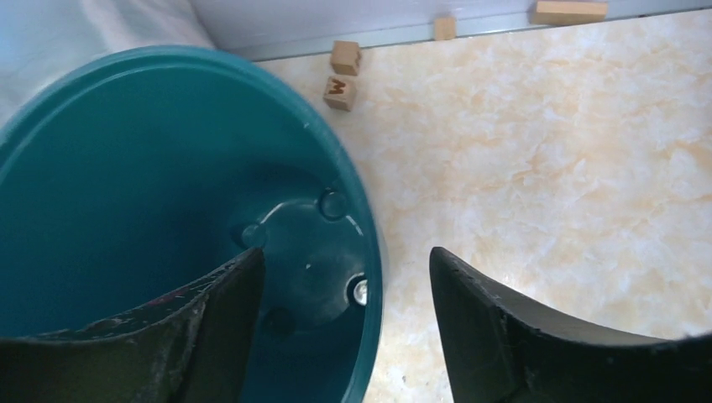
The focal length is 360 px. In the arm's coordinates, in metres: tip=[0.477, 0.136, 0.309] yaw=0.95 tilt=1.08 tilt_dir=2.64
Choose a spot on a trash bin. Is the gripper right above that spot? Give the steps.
Trash bin: at (176, 165)
Going straight down, the gripper lands at: (400, 269)
Offset right in the picture: about -0.154 m
Offset up in the picture: about 0.073 m
Picture right, in the arm's axes = (cos(yaw), sin(yaw)) = (cos(0.95), sin(0.95)) = (0.582, 0.813)
Picture up, in the arm's axes = (-sin(yaw), cos(yaw)) = (-0.813, 0.582)
Move = offset right * picture right + offset up * picture up = -0.154 * (0.582, 0.813) + 0.073 * (-0.813, 0.582) = (-0.149, -0.083) m
Target = tip + move = (0.477, 0.136) + (-0.149, -0.083) = (0.328, 0.053) m
Length of the move = sqrt((-0.149)^2 + (-0.083)^2) = 0.171 m
Lined up (within 0.02 m)? 0.171 >= 0.02, so no
